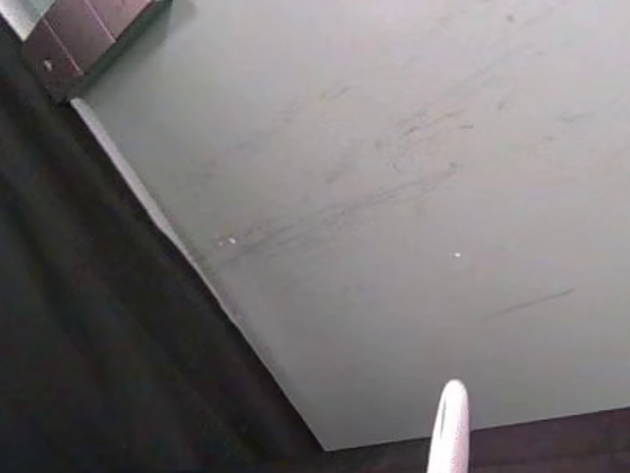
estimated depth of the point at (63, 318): 94.4 centimeters
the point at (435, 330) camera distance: 82.9 centimeters
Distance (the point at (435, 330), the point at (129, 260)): 47.8 centimeters
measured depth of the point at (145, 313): 98.5 centimeters
